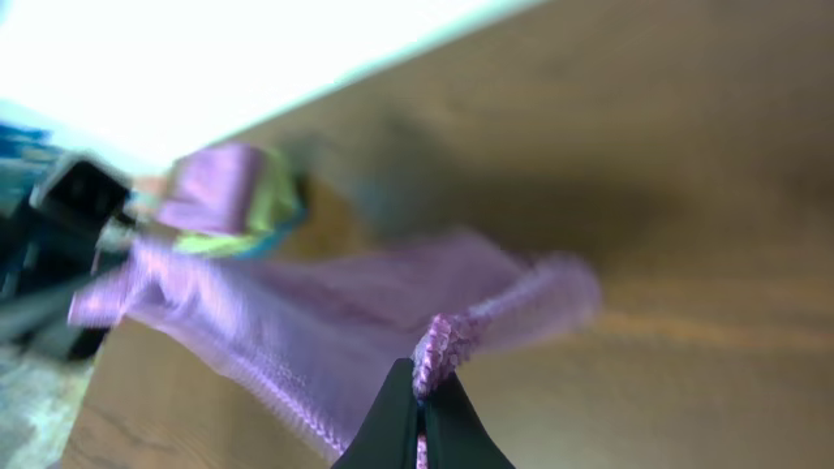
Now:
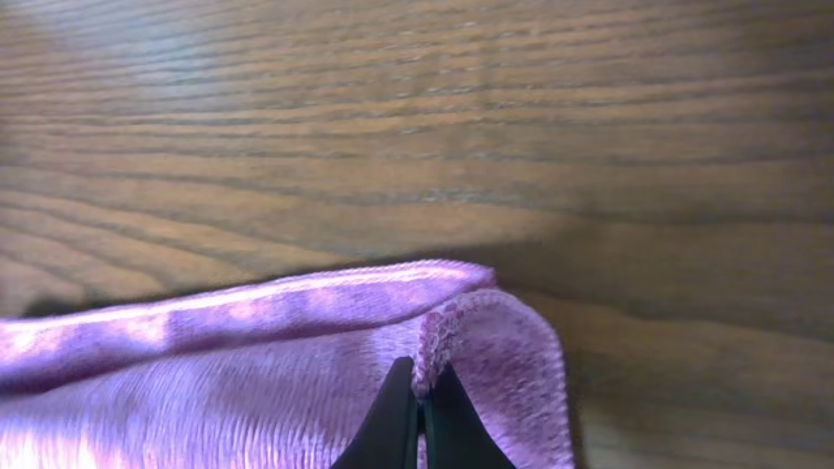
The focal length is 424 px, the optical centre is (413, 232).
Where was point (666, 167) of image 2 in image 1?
[635, 249]
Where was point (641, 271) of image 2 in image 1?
[626, 292]
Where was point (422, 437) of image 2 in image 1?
on the gripper
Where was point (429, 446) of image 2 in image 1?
on the gripper
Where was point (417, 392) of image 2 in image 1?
on the gripper
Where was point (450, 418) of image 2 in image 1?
on the gripper
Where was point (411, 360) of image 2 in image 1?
on the gripper
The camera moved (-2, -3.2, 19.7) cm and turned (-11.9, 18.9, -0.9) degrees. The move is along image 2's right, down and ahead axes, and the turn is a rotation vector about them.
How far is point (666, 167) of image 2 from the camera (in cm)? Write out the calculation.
Same point in image 1: (635, 249)
Lens distortion: small
Without the rotation = (635, 249) rotated by (11.9, -18.9, 0.9) degrees = (480, 164)
Disparity in x = 480 - 666 = -186 px
Pixels from centre = 480 - 413 = 67 px
Depth = (focal length × move right - pixels from centre × move ahead) / disparity = (424 × (-2) - 67 × 19.7) / (-186) = (-848 - 1319.9) / (-186) = -2167.9 / (-186) = 11.7 cm
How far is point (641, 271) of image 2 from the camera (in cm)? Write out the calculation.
Same point in image 1: (626, 292)
Lens distortion: small
Without the rotation = (626, 292) rotated by (11.9, -18.9, 0.9) degrees = (469, 203)
Disparity in x = 469 - 641 = -172 px
Pixels from centre = 469 - 413 = 56 px
Depth = (focal length × move right - pixels from centre × move ahead) / disparity = (424 × (-2) - 56 × 19.7) / (-172) = (-848 - 1103.2) / (-172) = -1951.2 / (-172) = 11.3 cm
